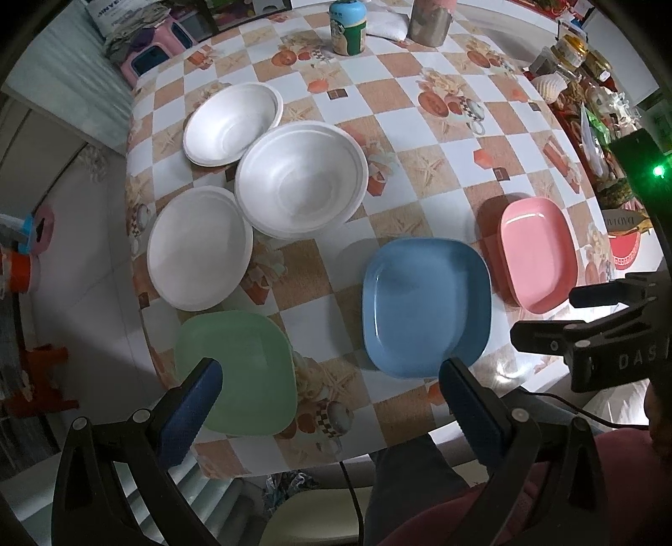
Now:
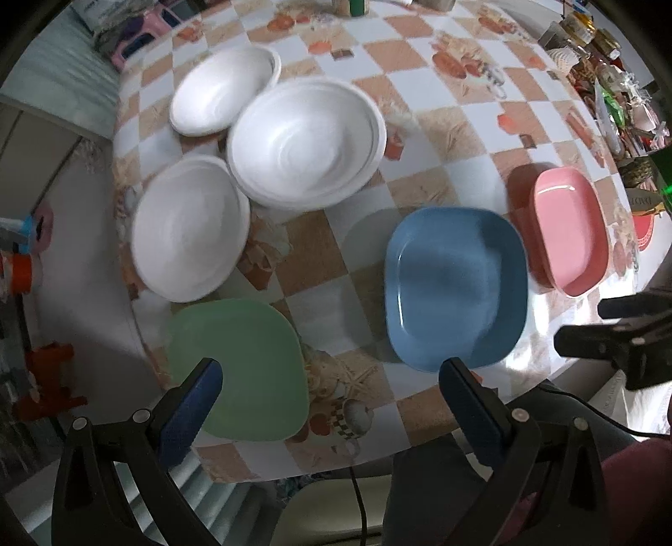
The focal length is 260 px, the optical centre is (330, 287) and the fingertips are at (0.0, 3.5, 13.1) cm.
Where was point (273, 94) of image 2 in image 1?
[273, 136]
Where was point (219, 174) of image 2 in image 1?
[227, 203]
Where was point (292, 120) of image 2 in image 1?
[290, 160]
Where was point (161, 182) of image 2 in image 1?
[175, 206]
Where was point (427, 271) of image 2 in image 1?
[401, 292]
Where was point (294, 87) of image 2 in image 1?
[292, 130]
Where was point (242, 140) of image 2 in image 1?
[248, 176]
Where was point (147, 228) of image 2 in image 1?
[161, 245]
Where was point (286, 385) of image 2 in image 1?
[278, 386]
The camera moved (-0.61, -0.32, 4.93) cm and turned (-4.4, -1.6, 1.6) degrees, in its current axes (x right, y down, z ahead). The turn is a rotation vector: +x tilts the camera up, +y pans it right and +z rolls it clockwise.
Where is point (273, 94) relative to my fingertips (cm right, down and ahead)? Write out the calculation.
In image 1: (273, 136)
Lens distortion: too large to triangulate
Depth by eye ≈ 21.1 cm
Right of the camera ≈ -6.0 cm
Down from the camera ≈ -20.2 cm
Offset = (right, down, depth) - fingertips = (-6.0, -20.2, 21.1) - (0.0, 3.5, 13.1) = (-6.0, -23.7, 8.0) cm
If I closed now, would that point be between the fingertips? no
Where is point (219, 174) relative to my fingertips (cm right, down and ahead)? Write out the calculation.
In image 1: (227, 203)
Lens distortion: too large to triangulate
Depth by eye ≈ 23.4 cm
Right of the camera ≈ -11.7 cm
Down from the camera ≈ -11.8 cm
Offset = (right, down, depth) - fingertips = (-11.7, -11.8, 23.4) - (0.0, 3.5, 13.1) = (-11.7, -15.3, 10.3) cm
If I closed now, would that point be between the fingertips? no
